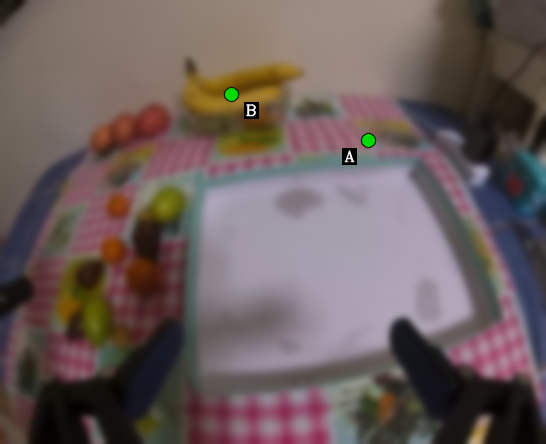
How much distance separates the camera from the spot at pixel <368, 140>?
~343 millimetres
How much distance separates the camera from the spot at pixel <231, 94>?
~390 millimetres
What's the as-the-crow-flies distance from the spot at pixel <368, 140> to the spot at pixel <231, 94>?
~250 millimetres
